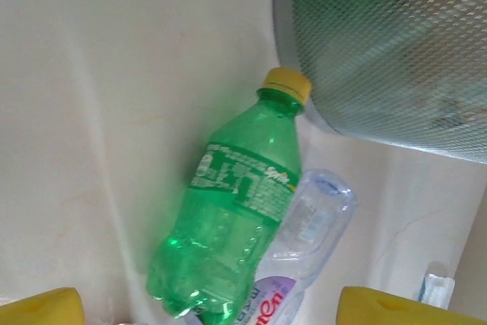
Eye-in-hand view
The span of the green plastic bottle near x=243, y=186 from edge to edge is 5.6 centimetres.
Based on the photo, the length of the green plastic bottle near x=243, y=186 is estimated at 15.7 centimetres.
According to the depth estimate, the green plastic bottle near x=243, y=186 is 20.0 centimetres from the camera.
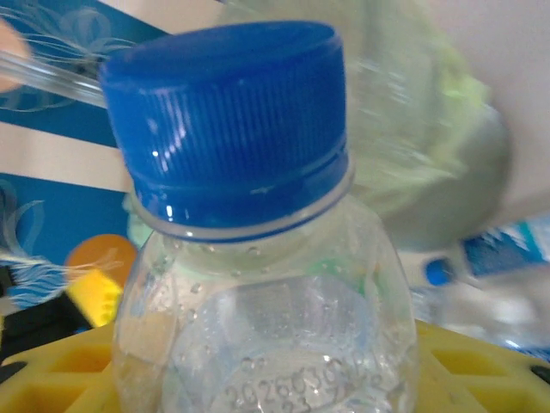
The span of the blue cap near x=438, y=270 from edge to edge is 2.6 centimetres.
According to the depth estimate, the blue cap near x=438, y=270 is 36.6 centimetres from the camera.
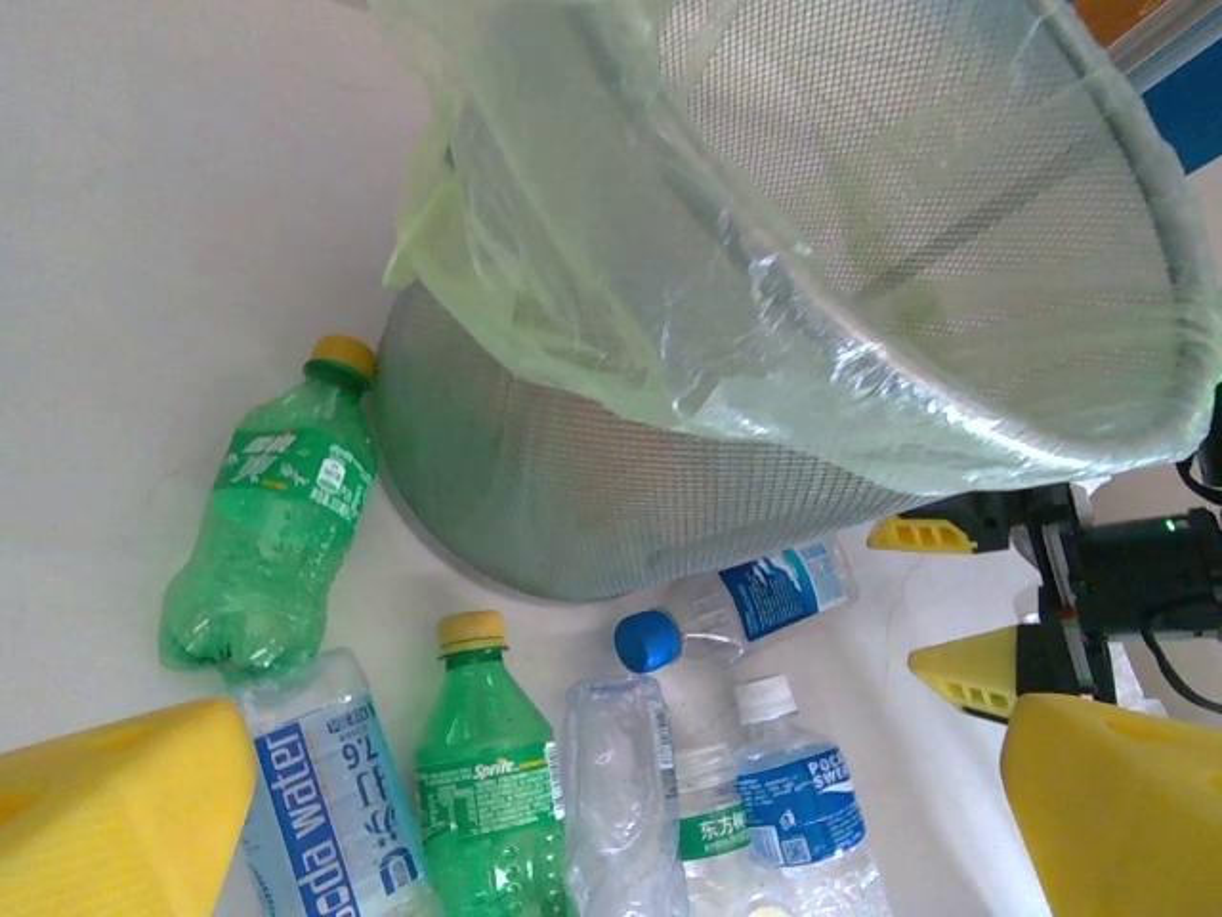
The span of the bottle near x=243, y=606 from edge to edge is 5.9 centimetres.
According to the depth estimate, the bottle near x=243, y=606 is 28.4 centimetres from the camera.
